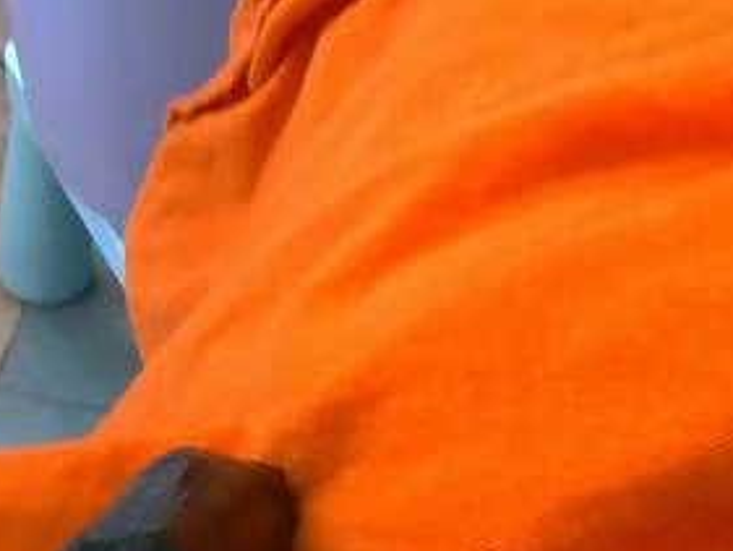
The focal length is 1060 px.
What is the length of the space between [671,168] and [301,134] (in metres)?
0.088

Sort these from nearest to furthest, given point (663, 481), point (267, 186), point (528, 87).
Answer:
1. point (663, 481)
2. point (528, 87)
3. point (267, 186)

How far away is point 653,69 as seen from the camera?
10.1cm

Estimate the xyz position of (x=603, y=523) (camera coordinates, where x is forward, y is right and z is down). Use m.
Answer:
(0.079, 0.018, 0.019)

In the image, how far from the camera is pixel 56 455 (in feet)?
0.334

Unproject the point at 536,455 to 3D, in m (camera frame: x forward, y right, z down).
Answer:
(0.084, 0.014, 0.014)

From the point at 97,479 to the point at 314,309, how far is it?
0.026 metres

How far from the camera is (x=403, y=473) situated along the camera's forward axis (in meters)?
0.091

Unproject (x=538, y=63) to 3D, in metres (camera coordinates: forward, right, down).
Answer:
(0.116, 0.019, -0.023)

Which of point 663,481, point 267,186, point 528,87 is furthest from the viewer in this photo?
point 267,186

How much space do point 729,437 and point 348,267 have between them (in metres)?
0.044

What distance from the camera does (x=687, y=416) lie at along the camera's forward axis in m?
0.079

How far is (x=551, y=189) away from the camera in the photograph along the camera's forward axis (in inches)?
3.94

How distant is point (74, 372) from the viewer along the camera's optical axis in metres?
0.910

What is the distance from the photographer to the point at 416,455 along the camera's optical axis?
91mm

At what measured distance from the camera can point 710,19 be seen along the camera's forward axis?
0.108 metres

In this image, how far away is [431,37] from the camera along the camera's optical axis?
134 millimetres

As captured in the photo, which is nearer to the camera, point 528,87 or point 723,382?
point 723,382

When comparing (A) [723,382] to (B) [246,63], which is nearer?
(A) [723,382]

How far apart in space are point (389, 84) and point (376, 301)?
42mm

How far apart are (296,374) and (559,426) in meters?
0.028

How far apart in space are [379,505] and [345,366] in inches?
0.53

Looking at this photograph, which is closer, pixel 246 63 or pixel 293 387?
pixel 293 387
